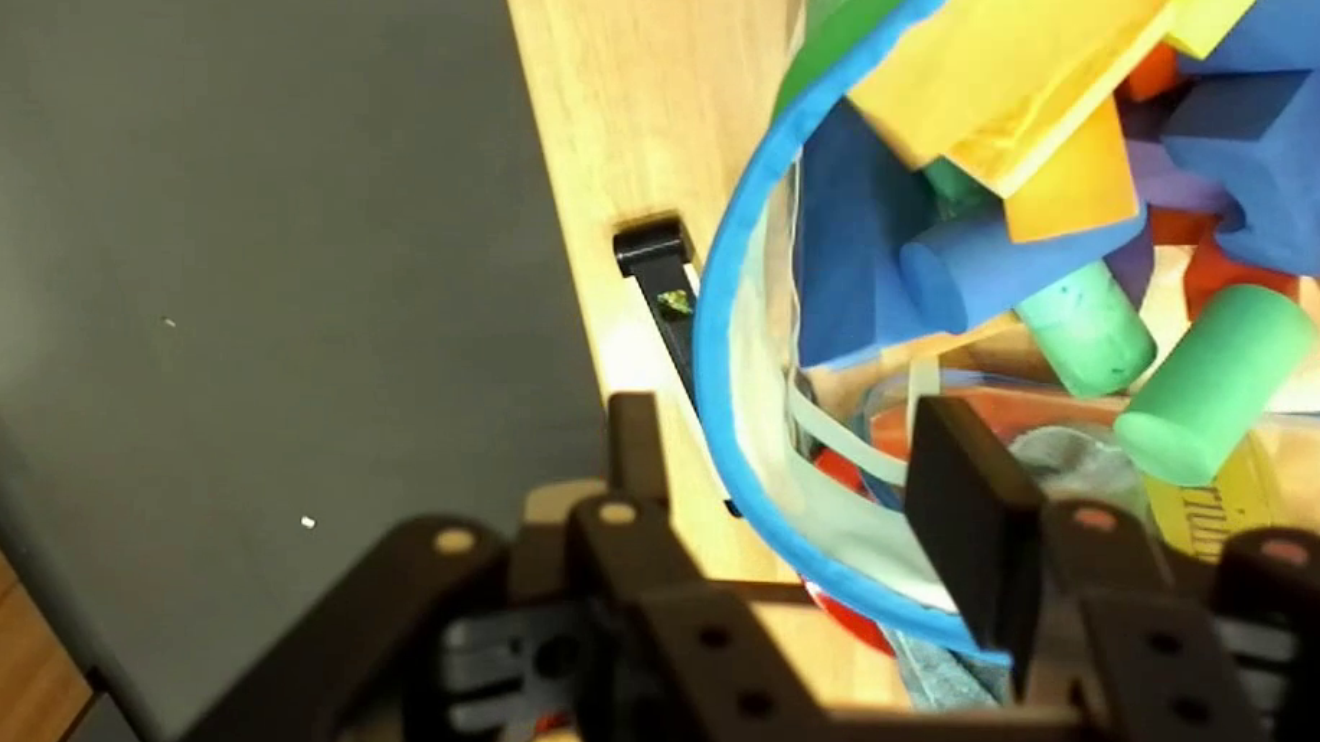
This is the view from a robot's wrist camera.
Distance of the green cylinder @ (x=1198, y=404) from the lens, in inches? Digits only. 15.3
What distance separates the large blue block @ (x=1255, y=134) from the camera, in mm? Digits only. 357
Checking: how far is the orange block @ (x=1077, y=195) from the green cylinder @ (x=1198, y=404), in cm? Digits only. 9.6
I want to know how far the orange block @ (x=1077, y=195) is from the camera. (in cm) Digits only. 36.0
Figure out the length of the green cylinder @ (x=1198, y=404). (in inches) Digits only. 3.2
